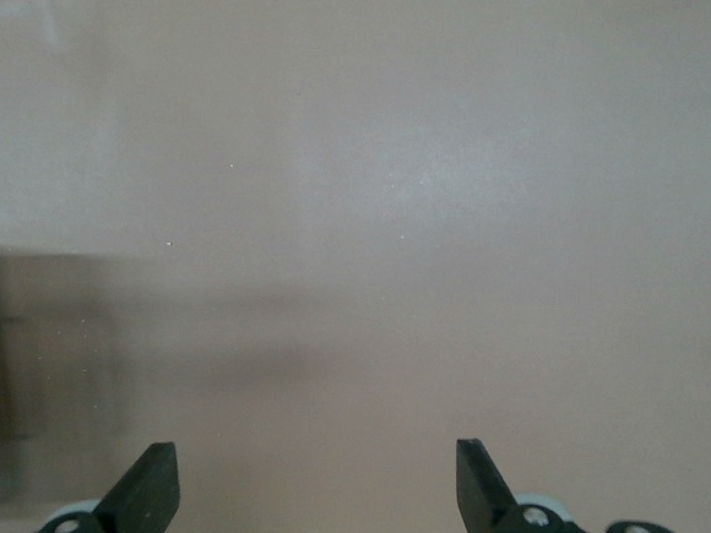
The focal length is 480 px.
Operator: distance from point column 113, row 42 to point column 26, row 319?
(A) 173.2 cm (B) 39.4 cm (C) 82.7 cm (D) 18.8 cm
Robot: B
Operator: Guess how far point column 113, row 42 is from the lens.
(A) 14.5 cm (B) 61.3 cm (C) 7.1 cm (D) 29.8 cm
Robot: B
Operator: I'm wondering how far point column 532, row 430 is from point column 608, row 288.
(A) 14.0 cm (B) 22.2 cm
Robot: B
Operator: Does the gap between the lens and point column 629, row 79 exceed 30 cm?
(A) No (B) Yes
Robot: B
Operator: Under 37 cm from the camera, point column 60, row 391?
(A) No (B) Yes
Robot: A
